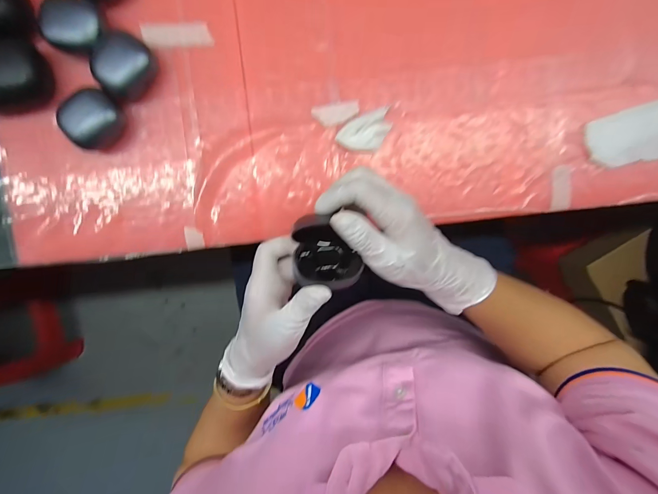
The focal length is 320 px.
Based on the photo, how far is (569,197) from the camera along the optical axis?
33.6 centimetres

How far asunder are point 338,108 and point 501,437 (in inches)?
12.24

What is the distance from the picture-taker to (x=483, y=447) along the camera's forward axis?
8.39 inches

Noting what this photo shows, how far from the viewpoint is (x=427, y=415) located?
24.5 centimetres

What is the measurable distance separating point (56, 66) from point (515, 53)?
1.498 ft

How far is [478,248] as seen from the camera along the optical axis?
622 mm

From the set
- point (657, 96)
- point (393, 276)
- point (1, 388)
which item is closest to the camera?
point (393, 276)

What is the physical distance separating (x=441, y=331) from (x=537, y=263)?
48.2 cm

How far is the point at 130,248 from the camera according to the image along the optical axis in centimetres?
34.7

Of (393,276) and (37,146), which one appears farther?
(37,146)

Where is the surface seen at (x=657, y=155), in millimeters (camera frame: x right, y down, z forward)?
(334, -93, 326)

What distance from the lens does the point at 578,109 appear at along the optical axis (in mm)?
324

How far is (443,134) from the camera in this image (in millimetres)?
330

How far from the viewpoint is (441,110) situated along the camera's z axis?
0.327 m

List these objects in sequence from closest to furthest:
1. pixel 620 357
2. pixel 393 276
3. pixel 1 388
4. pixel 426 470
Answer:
pixel 426 470 → pixel 393 276 → pixel 620 357 → pixel 1 388

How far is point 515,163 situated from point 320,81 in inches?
8.59

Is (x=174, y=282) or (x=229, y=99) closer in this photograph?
(x=229, y=99)

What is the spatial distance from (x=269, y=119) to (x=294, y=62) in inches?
2.42

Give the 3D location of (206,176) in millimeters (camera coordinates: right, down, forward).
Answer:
(-128, -74, 335)

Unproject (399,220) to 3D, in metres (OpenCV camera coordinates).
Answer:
(0.052, -0.020, 0.238)

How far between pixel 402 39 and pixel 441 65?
1.85 inches

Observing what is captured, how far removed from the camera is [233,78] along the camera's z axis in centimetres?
32.5
